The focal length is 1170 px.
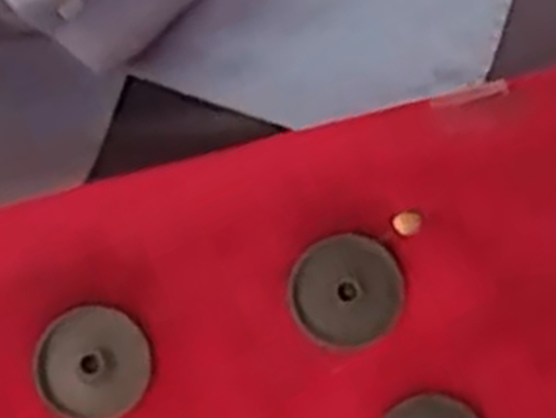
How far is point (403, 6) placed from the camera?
1.745 feet

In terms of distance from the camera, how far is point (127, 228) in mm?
346

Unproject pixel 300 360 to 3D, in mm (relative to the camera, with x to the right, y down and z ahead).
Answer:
(7, 45, 342)

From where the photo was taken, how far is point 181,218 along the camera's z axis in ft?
1.136

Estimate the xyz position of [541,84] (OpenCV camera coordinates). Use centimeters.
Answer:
(8.2, -3.9, 36.1)

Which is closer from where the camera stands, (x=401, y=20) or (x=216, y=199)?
(x=216, y=199)

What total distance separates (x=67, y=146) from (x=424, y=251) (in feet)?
0.732

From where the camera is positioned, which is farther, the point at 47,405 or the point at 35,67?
the point at 35,67

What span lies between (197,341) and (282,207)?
0.047 meters

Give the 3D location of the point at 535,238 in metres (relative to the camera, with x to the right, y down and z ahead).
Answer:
(0.078, 0.009, 0.351)

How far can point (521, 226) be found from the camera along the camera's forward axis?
13.84 inches

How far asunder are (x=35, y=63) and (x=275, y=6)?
0.358 ft

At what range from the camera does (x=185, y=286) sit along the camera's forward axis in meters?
0.344

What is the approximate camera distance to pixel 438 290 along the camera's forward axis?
0.348 metres

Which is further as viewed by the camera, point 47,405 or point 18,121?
point 18,121

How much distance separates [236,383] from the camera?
0.340 m

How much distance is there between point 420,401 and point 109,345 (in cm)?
9.2

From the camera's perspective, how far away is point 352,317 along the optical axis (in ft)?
1.126

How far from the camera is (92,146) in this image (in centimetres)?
52.2

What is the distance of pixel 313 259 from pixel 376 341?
0.031 metres

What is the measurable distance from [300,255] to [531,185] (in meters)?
0.074
